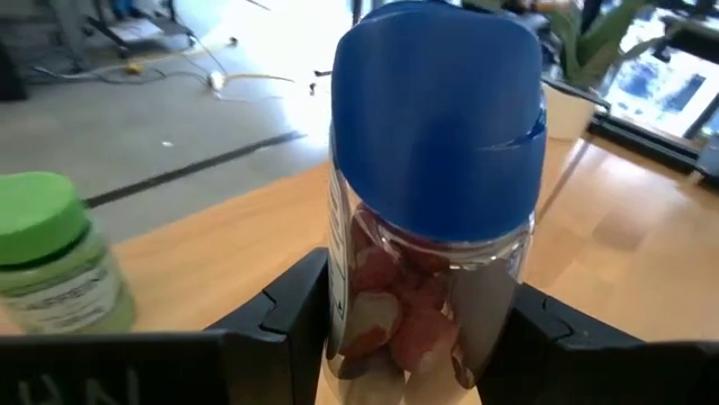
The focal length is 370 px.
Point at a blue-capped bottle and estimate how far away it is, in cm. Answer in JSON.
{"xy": [431, 192], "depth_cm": 6.6}
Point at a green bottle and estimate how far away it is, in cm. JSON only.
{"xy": [51, 259], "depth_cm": 16.6}
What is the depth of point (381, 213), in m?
0.068
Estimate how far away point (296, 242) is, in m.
0.294
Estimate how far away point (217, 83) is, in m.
2.480
